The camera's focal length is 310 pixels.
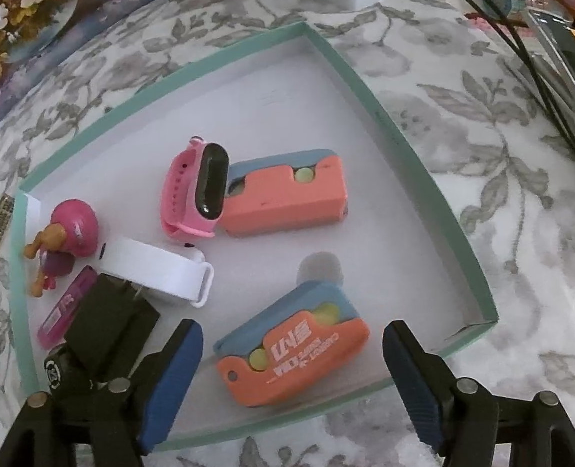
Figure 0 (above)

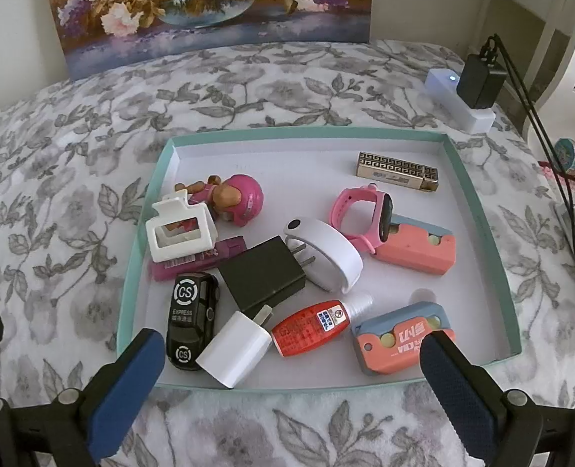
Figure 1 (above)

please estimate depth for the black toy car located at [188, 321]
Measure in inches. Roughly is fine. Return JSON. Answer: {"answer_in": 8}
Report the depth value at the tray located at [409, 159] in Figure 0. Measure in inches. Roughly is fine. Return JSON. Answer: {"answer_in": 6}
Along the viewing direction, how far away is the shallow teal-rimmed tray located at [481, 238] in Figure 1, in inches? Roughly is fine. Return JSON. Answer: {"answer_in": 9}
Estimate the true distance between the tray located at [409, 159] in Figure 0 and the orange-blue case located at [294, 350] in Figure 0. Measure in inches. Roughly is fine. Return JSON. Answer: {"answer_in": 4}
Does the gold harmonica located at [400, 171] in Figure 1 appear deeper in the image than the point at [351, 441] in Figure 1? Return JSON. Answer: {"answer": true}
